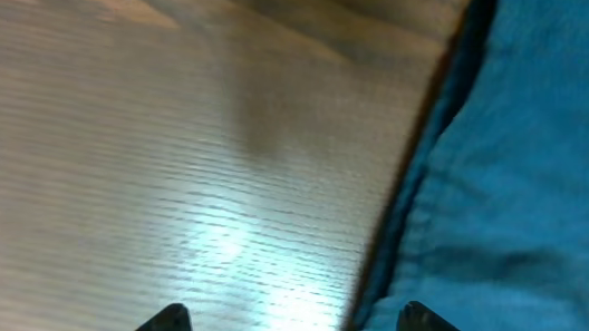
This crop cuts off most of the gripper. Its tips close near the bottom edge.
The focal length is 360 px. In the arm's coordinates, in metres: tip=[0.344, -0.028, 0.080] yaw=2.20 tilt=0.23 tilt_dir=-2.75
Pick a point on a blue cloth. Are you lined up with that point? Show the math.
Blue cloth: at (513, 247)
Where the gripper would land: (283, 218)
Offset right in the picture: about 0.124 m
Offset up in the picture: about -0.017 m
Picture right, in the arm's axes = (cos(yaw), sin(yaw)) = (cos(2.20), sin(2.20)) = (-0.589, 0.808)
Picture up, in the arm's axes = (-sin(yaw), cos(yaw)) = (-0.808, -0.589)
Move = offset right * picture right + offset up * picture up = 0.124 * (-0.589, 0.808) + (-0.017) * (-0.808, -0.589) = (-0.059, 0.110) m
Goal = tip + move = (0.344, -0.028) + (-0.059, 0.110) = (0.285, 0.082) m
Distance to move = sqrt((-0.059)^2 + 0.110^2) = 0.125 m
Lined up (within 0.02 m)? 0.125 >= 0.02, so no
